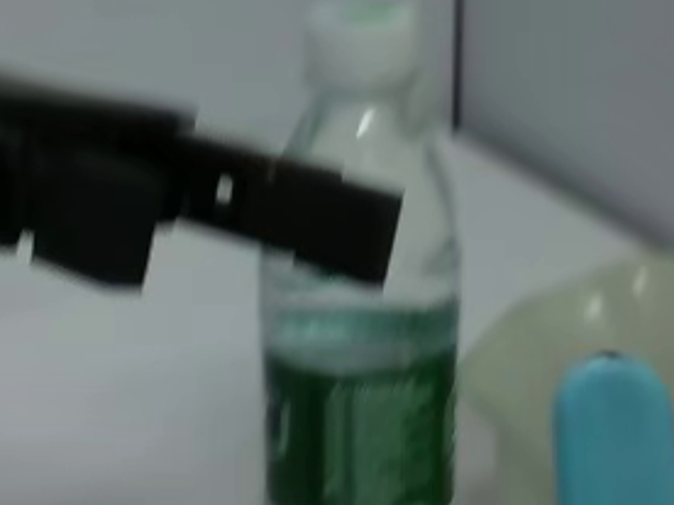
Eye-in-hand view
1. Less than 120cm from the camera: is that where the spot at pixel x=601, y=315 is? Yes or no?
Yes
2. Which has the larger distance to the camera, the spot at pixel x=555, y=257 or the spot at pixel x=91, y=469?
That would be the spot at pixel x=555, y=257.
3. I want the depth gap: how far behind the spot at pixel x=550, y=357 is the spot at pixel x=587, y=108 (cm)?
25.8cm more distance.
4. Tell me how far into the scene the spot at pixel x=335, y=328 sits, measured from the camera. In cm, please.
About 41.5cm.
